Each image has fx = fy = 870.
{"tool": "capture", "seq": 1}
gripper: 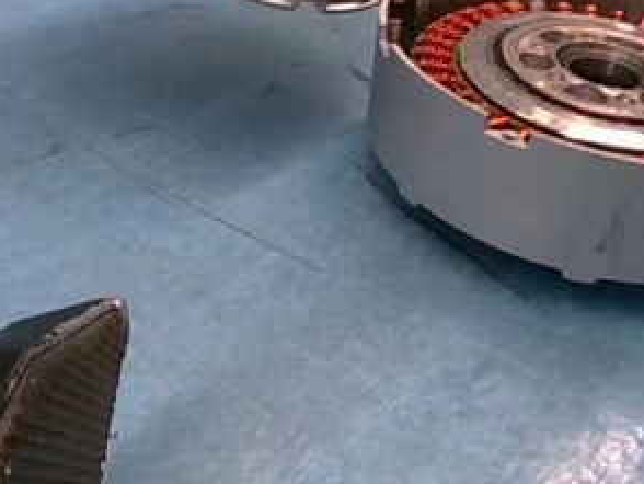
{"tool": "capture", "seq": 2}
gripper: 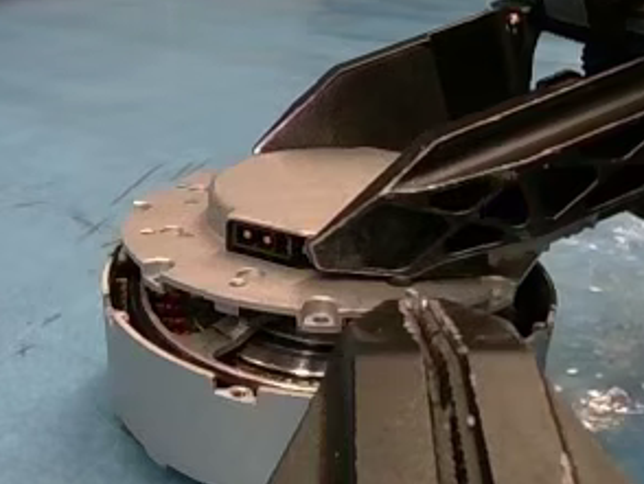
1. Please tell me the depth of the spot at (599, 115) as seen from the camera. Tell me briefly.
It's 14.5 centimeters away.
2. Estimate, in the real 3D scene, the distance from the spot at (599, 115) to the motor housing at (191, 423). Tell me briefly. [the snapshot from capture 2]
Around 9.0 centimeters, point to point.
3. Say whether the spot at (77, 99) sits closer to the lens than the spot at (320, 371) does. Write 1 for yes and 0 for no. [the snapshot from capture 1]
0
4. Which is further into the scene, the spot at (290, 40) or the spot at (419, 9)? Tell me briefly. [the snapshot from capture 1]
I'd go with the spot at (290, 40).
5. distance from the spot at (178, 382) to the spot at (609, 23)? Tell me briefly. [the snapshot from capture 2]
It comes to 10.6 centimeters.
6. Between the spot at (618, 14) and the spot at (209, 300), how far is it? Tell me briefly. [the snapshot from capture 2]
I get 9.5 centimeters.
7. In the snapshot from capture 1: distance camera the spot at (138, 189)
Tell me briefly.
Approximately 17.1 centimeters.
